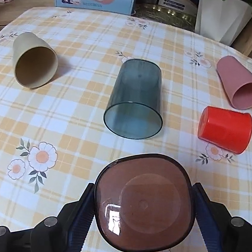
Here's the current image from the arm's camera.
* **point-to-point distance the smoky blue cup located at 134,100–the beige cup located at 34,64 (centimeters):** 19.7
* **range to point 177,234 (centimeters):** 9.0
* **the smoky blue cup located at 134,100 depth (centimeters):** 19.2
* **the translucent brown cup located at 145,203 / the checked tablecloth located at 73,130 distance (centimeters):** 16.1
* **the red cup located at 225,129 ↔ point 177,234 distance (centimeters):** 17.2
